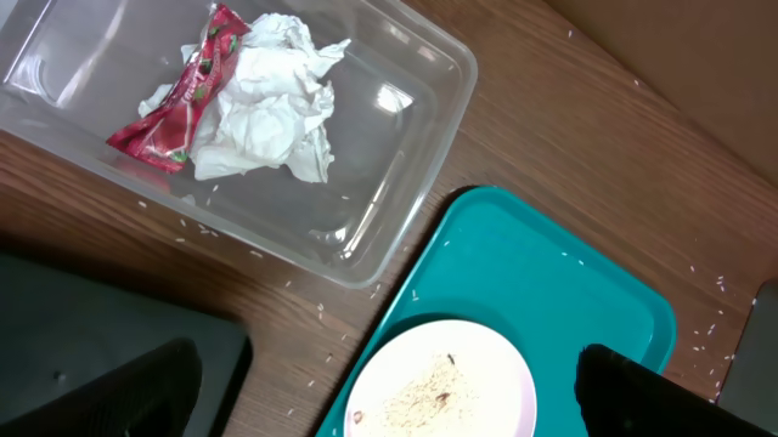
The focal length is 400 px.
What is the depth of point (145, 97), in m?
0.317
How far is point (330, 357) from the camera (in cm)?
36.0
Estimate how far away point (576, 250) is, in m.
0.406
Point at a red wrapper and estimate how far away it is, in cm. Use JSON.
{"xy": [182, 97], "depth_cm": 27.2}
